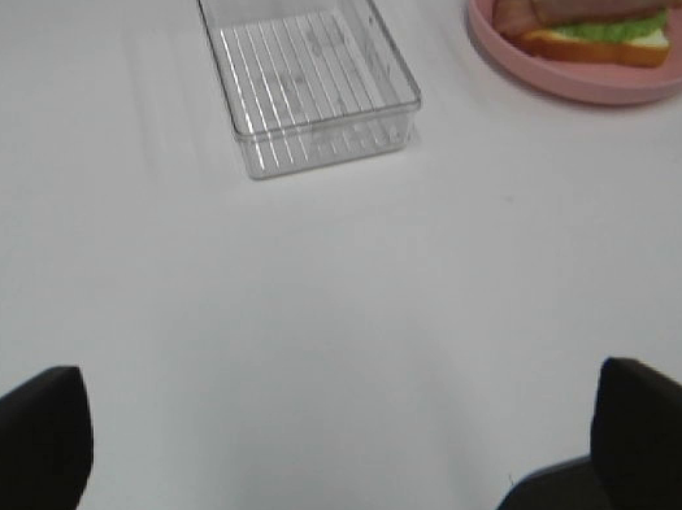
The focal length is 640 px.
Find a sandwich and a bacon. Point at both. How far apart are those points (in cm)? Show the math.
Sandwich: at (573, 11), depth: about 52.5 cm
Bacon: at (547, 7), depth: about 52.8 cm
Gap across the image: about 2.0 cm
Depth gap = 52.8 - 52.5 = 0.3 cm
Total distance = sqrt(gap across the image^2 + depth gap^2) = sqrt(2.0^2 + 0.3^2) = 2.0 cm
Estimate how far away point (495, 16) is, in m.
0.55
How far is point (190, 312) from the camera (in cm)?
40.0
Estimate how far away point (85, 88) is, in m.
0.51
